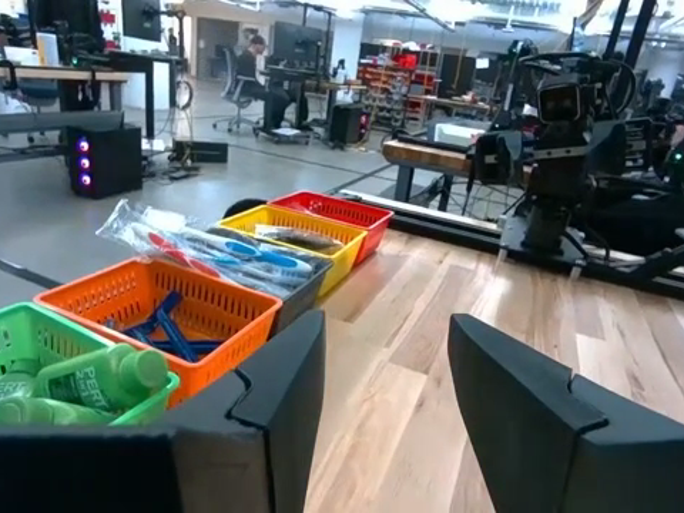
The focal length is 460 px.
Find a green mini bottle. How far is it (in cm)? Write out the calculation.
Location: (113, 376)
Edge pixels: (93, 353), (110, 410)
Size in the image = sqrt((110 - 93)^2 + (410 - 353)^2) = 59 px
Actual size ≈ 3.5 cm
Distance from the camera = focal length * actual size / size in the image = 460 * 3.5 / 59 = 27.3 cm
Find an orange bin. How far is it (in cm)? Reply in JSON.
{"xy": [227, 312], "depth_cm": 40.3}
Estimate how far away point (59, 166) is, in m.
3.94
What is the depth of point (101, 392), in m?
0.26
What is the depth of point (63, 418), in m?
0.22
